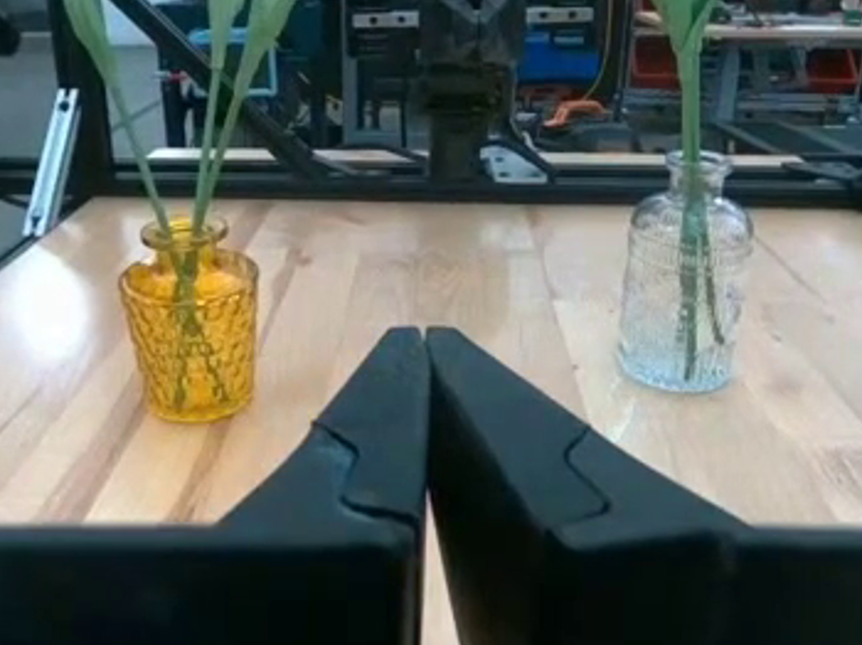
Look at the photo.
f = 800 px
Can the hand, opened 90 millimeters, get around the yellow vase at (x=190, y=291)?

Yes

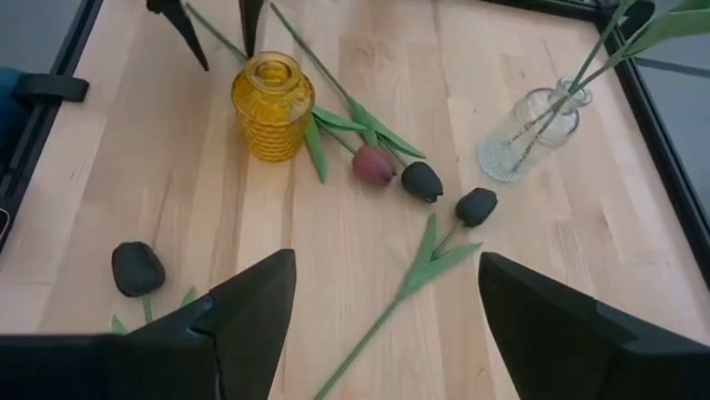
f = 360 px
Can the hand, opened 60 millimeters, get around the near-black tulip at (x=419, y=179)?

Yes

